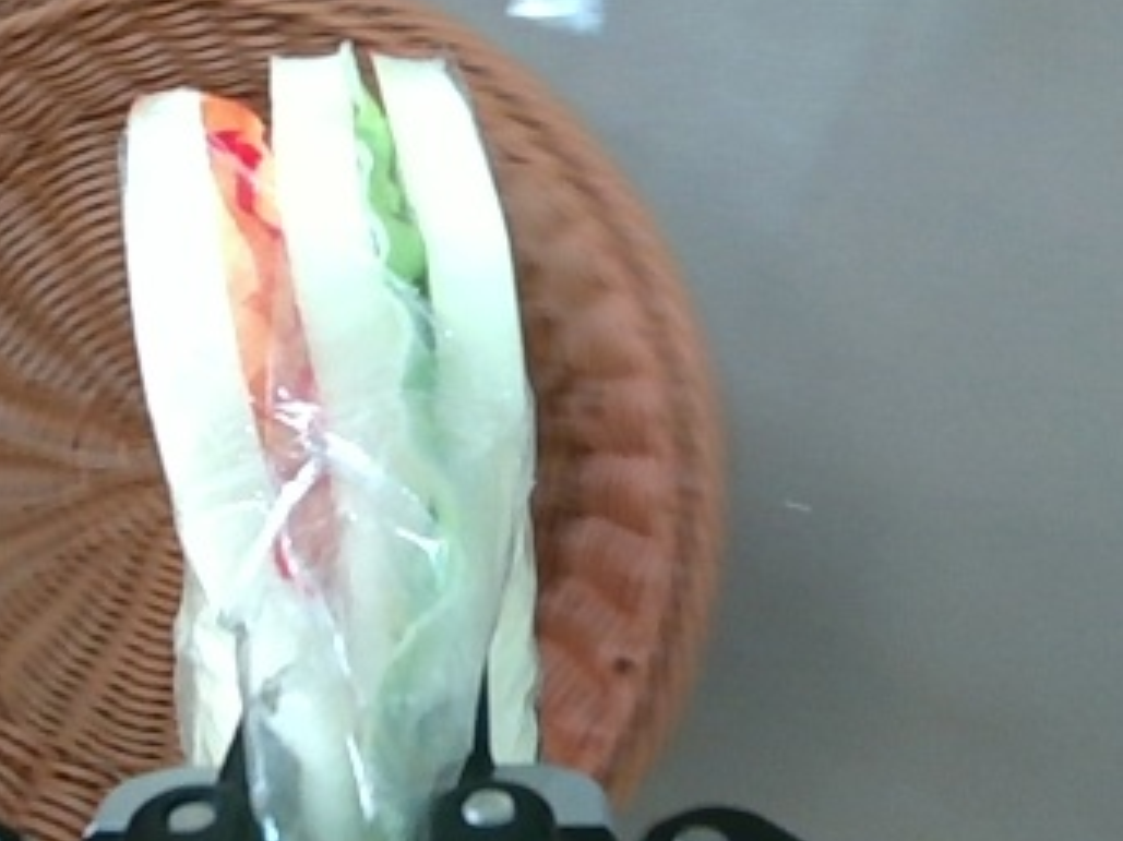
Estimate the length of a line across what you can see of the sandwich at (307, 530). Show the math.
True span ≈ 3.9 cm
Endpoints: (182, 545), (530, 505)
Apparent span = √((530 − 182)² + (545 − 505)²) = 350 px
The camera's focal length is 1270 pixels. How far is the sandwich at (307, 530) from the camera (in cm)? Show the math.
Distance from the camera = focal length × true span / apparent span = 1270 × 3.9 / 350 = 14.2 cm
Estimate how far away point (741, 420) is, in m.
0.39
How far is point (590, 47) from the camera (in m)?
0.39
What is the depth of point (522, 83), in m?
0.34
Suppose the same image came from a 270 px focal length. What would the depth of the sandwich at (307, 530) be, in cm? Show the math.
Distance from the camera = focal length × true span / apparent span = 270 × 3.9 / 350 = 3.0 cm
